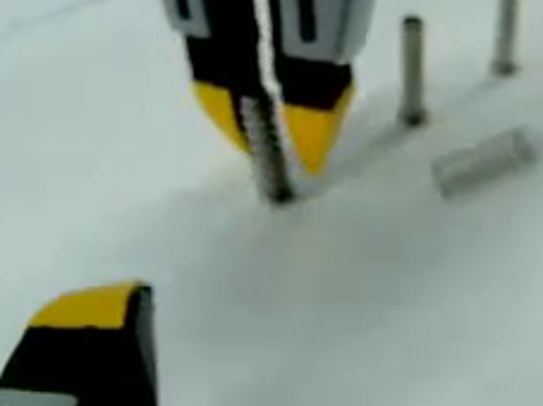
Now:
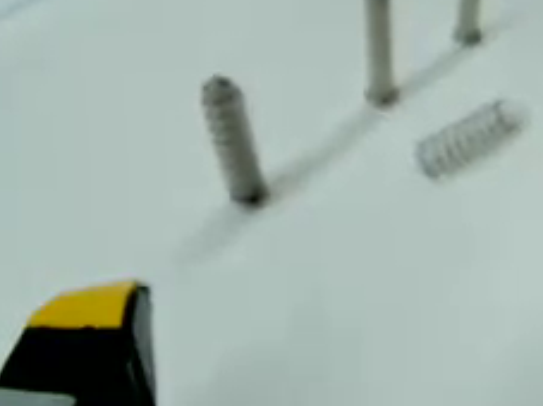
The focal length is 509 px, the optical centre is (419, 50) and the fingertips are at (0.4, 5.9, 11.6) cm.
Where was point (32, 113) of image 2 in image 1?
[80, 108]
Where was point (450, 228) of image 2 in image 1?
[465, 245]
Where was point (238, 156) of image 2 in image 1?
[268, 161]
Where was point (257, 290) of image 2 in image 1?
[270, 284]
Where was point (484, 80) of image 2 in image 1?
[510, 108]
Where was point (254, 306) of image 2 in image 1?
[265, 299]
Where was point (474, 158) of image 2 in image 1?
[489, 181]
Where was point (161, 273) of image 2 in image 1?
[184, 262]
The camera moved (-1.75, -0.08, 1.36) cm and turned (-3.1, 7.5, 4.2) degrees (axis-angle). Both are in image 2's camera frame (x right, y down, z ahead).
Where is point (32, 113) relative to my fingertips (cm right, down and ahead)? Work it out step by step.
In image 1: (80, 108)
Lens distortion: too large to triangulate
Depth ≈ 23.4 cm
Right of the camera ≈ -22.7 cm
Down from the camera ≈ 3.7 cm
Offset = (right, down, depth) - fingertips = (-22.7, 3.7, 23.4) - (0.4, 5.9, 11.6) = (-23.1, -2.2, 11.8) cm
Would the fingertips close on that exact spot? no
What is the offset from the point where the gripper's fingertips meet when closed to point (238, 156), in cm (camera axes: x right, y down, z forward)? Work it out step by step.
In image 1: (268, 161)
Lens distortion: too large to triangulate
Depth ≈ 17.7 cm
Right of the camera ≈ -6.7 cm
Down from the camera ≈ 3.9 cm
Offset = (right, down, depth) - fingertips = (-6.7, 3.9, 17.7) - (0.4, 5.9, 11.6) = (-7.1, -2.0, 6.1) cm
Would the fingertips close on that exact spot? no
